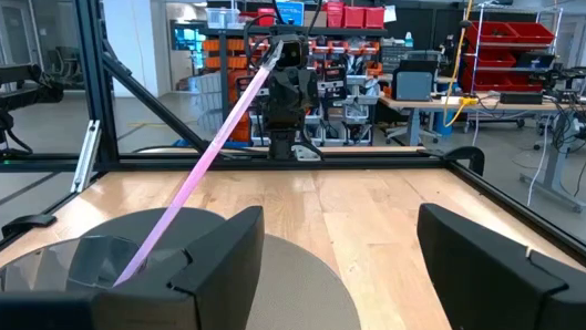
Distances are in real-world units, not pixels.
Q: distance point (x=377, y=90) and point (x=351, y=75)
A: 0.23 m.
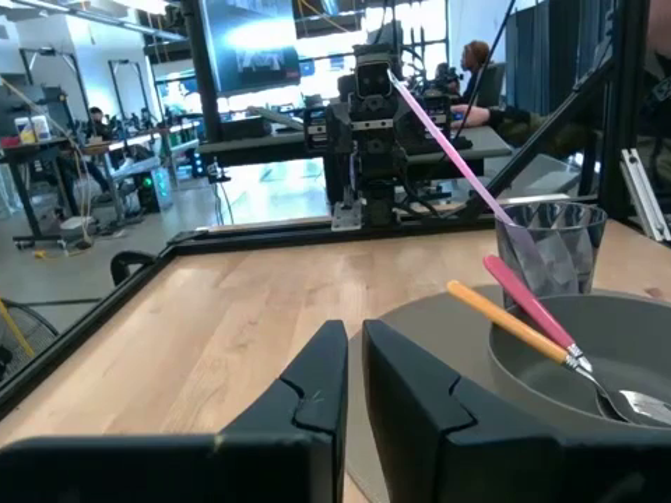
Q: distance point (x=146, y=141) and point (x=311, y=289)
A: 4.77 m.
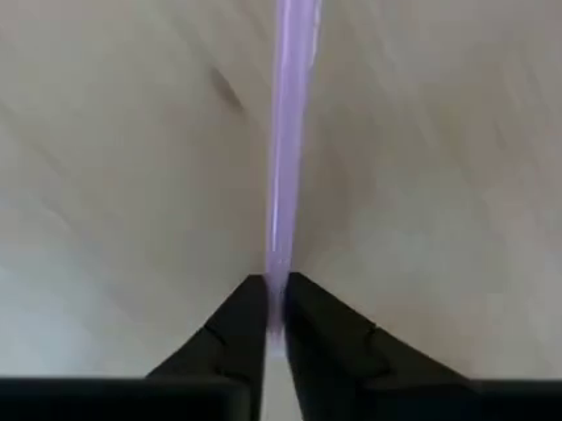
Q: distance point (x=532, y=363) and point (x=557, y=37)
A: 0.09 m.
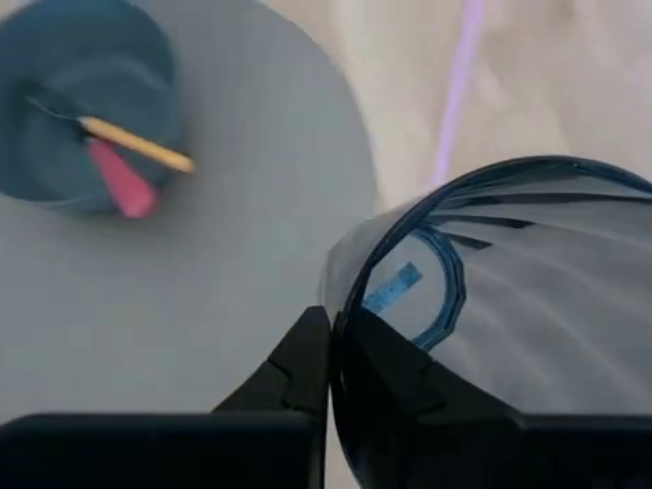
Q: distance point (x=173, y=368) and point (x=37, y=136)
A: 0.22 m.
